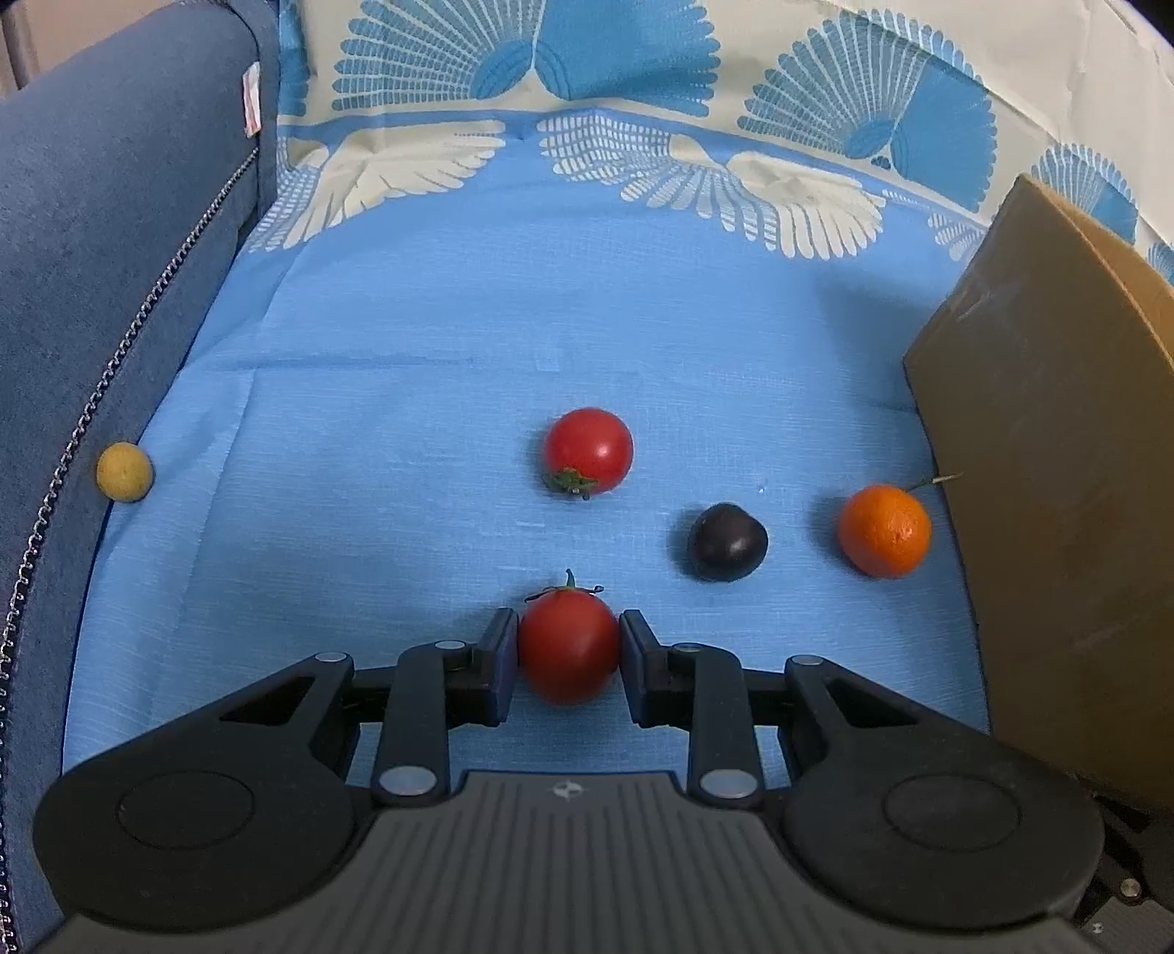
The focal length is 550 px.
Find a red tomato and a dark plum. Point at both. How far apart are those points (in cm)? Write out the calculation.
Red tomato: pixel (588, 452), depth: about 18.8 cm
Dark plum: pixel (728, 541), depth: about 18.1 cm
Difference across the image: about 5.7 cm
Depth difference = 18.8 - 18.1 = 0.7 cm
Distance = sqrt(difference across the image^2 + depth difference^2) = sqrt(5.7^2 + 0.7^2) = 5.7 cm
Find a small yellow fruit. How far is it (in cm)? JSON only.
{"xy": [124, 472], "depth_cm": 17.5}
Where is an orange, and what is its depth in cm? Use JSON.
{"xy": [885, 529], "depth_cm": 18.3}
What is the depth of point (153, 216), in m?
0.185
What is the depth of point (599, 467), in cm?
18.8
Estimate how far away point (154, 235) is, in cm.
19.0
